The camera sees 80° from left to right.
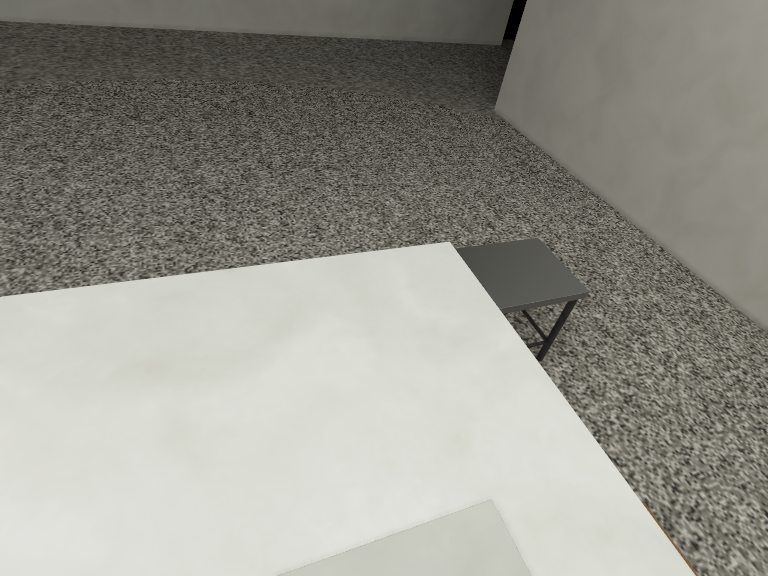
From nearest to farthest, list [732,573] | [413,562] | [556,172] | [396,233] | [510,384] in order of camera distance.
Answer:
[413,562] → [510,384] → [732,573] → [396,233] → [556,172]

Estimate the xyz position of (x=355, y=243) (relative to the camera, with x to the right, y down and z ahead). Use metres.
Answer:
(-0.180, -0.282, 2.884)

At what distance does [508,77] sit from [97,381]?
15.564 feet

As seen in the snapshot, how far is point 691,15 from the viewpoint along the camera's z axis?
2933mm

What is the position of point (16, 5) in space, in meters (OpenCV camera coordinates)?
(-3.931, -3.022, 4.875)

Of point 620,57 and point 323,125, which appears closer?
point 620,57

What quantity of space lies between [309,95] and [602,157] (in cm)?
280.6

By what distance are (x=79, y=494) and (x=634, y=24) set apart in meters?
4.121

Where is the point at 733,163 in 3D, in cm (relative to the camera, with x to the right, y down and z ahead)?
(216.9, -77.2, 282.8)

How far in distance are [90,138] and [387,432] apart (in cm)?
351.6

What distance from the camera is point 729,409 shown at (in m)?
2.298

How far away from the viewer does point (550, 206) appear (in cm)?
357.8

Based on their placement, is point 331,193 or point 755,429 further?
point 331,193

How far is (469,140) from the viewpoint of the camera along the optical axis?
429.5 cm

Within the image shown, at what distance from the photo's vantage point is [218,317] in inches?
47.74

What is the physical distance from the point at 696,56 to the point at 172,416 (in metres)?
3.616

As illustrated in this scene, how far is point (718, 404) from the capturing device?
2.313m

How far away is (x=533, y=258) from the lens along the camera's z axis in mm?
2128

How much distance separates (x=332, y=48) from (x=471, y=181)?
334.0 cm

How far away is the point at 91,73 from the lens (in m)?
4.239

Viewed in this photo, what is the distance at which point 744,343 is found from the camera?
268.8 cm

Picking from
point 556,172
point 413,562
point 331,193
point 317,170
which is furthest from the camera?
point 556,172

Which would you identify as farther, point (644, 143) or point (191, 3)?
point (191, 3)
